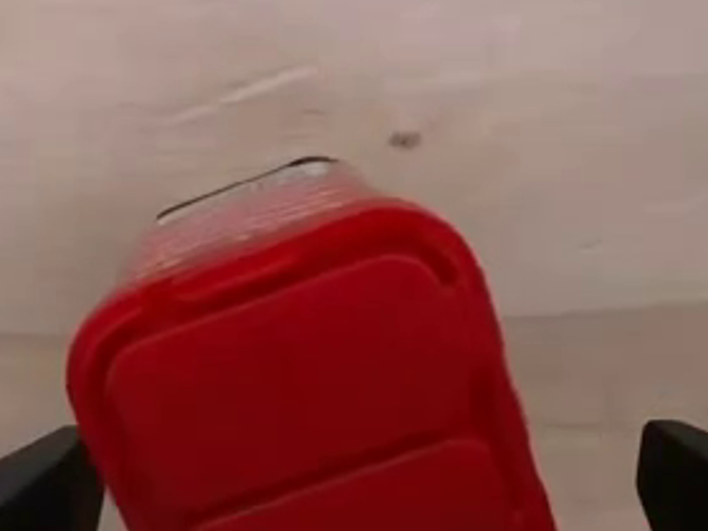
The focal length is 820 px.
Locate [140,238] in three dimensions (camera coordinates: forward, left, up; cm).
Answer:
(16.4, 4.4, 0.5)

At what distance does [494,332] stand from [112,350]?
0.041 m

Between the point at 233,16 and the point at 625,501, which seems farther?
the point at 625,501

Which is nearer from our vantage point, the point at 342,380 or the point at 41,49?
the point at 342,380

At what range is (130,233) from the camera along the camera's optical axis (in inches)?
6.45

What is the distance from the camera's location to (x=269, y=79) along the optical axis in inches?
6.34

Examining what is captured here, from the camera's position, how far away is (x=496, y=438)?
0.090m

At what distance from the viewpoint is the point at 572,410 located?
0.186 metres

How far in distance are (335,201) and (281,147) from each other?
6.7 cm

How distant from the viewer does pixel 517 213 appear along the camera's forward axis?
17.4cm

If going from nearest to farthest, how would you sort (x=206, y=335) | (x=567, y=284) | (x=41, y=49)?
(x=206, y=335) < (x=41, y=49) < (x=567, y=284)

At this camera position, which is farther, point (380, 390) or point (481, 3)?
point (481, 3)

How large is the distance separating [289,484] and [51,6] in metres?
0.109

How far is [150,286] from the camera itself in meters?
0.084

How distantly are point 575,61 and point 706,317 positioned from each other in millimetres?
63

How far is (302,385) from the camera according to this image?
0.086 metres

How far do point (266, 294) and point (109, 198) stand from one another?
9.0 centimetres

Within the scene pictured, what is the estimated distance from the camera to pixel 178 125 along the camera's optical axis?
0.161 metres

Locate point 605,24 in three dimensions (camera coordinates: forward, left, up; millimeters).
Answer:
(168, -49, 47)

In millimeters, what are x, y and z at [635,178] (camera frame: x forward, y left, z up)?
(176, -58, 18)

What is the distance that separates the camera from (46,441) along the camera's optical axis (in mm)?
94

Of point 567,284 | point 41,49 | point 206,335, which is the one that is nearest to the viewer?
point 206,335
